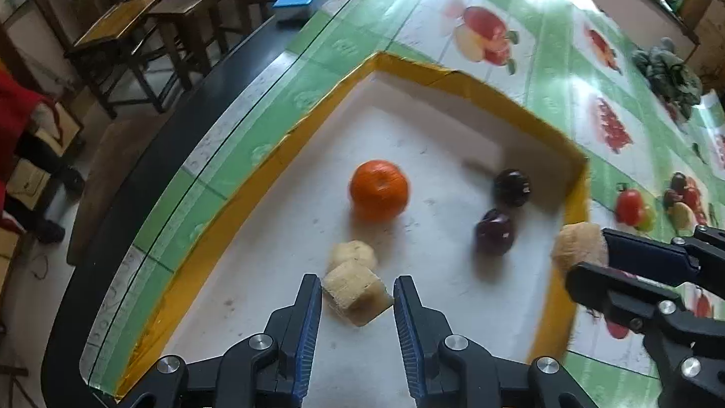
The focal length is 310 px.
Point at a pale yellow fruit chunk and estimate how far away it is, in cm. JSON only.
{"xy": [355, 290], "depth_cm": 11.4}
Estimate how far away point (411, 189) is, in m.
0.204
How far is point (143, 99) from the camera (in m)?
1.136
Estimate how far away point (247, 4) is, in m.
0.872
